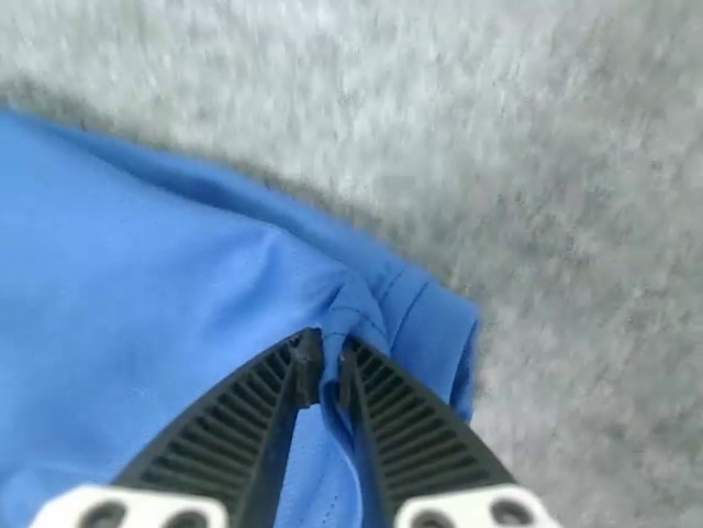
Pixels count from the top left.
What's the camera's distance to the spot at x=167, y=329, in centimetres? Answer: 14.9
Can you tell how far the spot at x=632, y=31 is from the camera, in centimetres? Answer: 14.7
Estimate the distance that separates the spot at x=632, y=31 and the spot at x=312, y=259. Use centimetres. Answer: 11.6
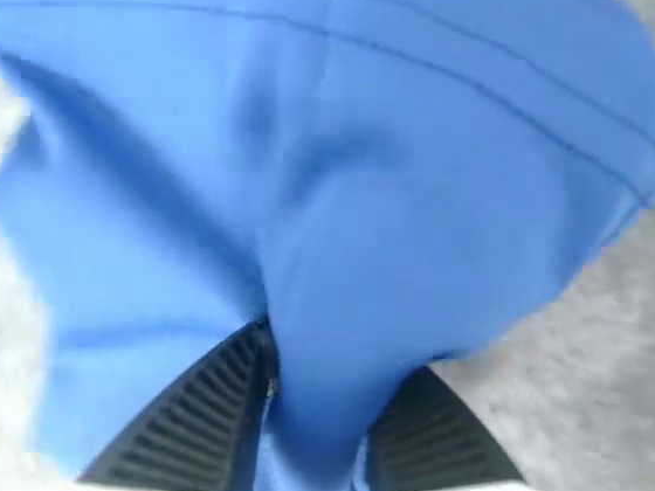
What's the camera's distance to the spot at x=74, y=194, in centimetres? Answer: 14.6
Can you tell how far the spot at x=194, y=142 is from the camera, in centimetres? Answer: 13.9
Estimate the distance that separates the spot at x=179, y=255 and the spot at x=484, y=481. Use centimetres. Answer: 9.9
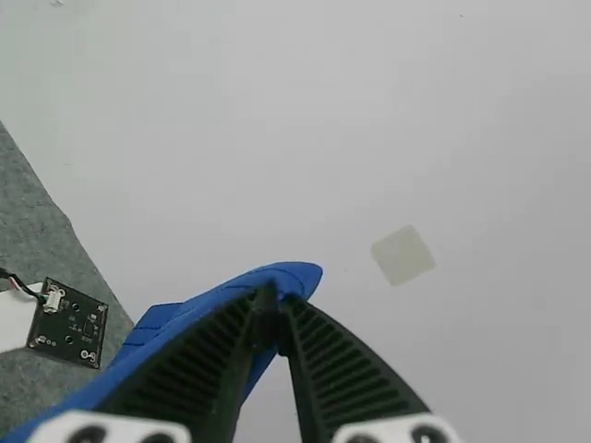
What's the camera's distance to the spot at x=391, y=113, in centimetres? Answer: 49.8
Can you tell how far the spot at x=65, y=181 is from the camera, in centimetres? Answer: 60.4
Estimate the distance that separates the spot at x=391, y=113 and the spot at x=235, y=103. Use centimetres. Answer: 20.3
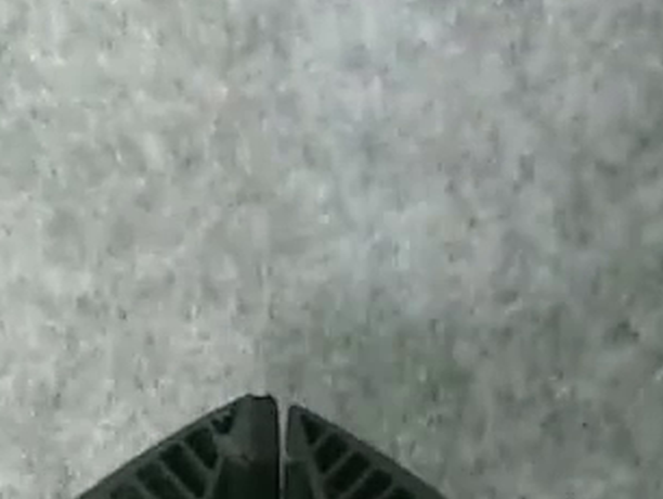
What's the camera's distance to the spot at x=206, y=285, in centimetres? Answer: 13.9
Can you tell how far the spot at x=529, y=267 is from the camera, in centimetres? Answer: 13.6
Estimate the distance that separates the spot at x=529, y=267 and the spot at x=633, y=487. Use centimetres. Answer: 3.3
